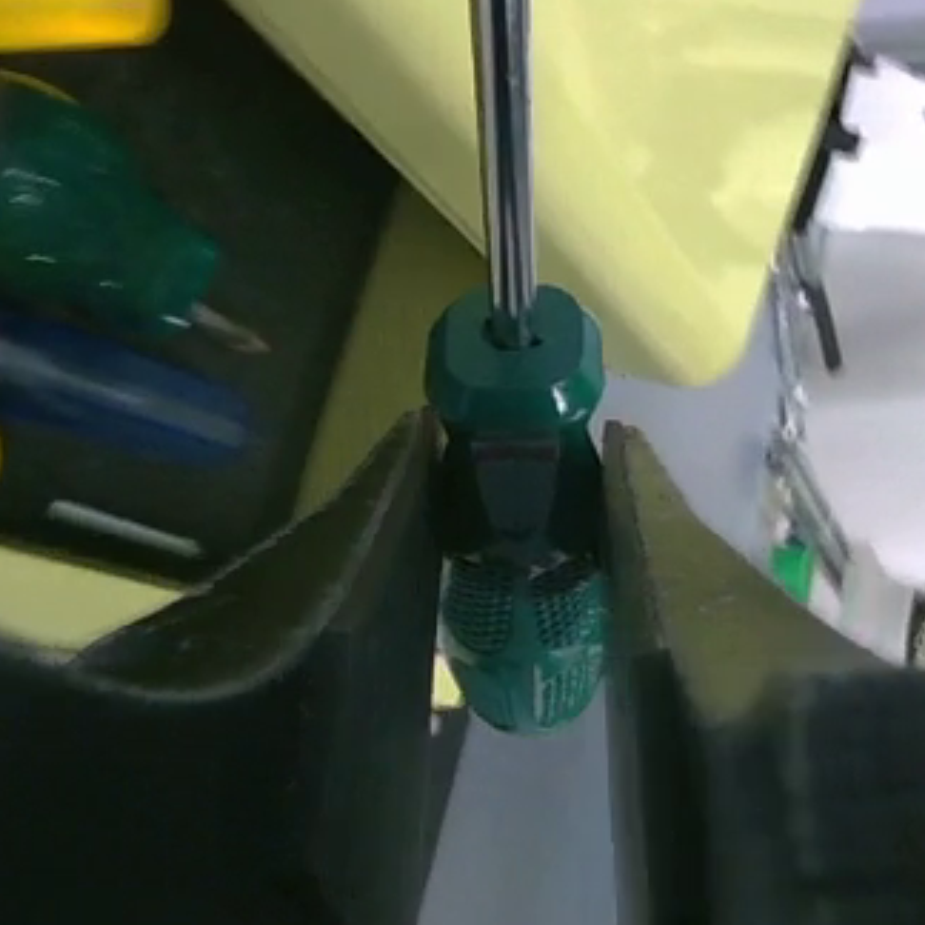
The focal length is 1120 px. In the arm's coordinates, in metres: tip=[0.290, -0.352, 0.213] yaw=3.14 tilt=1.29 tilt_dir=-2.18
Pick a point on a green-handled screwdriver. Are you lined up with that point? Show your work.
Green-handled screwdriver: at (512, 349)
Where the gripper would land if lowered vertically: (15, 414)
Error right in the image ≈ -0.018 m (as if seen from straight overhead; perspective puts the point's pixel right of the landing spot)
Error up in the image ≈ 0.013 m
Image right, in the arm's axes = (cos(yaw), sin(yaw)) = (cos(3.14), sin(3.14)) = (-1.000, 0.002)
Image up, in the arm's axes = (-sin(yaw), cos(yaw)) = (-0.002, -1.000)
Move = error right × image right + error up × image up = -0.018 × (-1.000, 0.002) + 0.013 × (-0.002, -1.000) = (0.018, -0.013) m
New position = tip + move = (0.290, -0.352) + (0.018, -0.013) = (0.308, -0.365) m
Length of the move = √(0.018² + (-0.013)²) = 0.022 m
Lined up (within 0.02 m)? 0.022 ≥ 0.02, so no
